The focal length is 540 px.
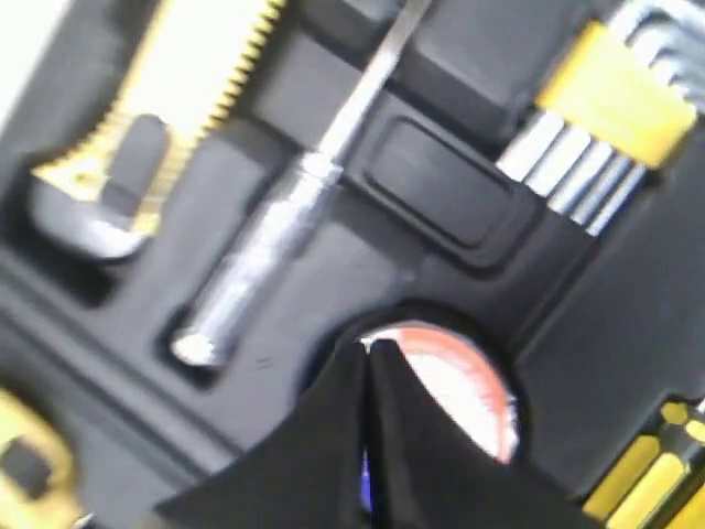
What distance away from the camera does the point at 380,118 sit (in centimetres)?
14.8

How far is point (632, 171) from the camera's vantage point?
5.52 inches

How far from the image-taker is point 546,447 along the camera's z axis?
0.148 metres

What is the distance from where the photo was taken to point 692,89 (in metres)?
0.135

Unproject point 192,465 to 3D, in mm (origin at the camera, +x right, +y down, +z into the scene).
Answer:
(-46, 64, 157)

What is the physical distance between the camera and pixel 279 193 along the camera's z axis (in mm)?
152

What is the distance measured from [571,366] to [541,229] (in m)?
0.037

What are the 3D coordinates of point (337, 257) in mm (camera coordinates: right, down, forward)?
(-4, 4, 151)

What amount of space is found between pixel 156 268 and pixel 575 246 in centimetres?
11.6

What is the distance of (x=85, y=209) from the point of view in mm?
163

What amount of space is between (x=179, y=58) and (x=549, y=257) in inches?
4.57

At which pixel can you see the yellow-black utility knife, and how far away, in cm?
[165,99], 15.6 cm

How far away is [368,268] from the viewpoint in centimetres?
15.0

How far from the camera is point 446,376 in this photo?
14.1 centimetres

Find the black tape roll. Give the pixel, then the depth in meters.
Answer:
(468,386), 0.141 meters

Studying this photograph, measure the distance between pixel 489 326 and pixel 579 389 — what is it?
28 mm
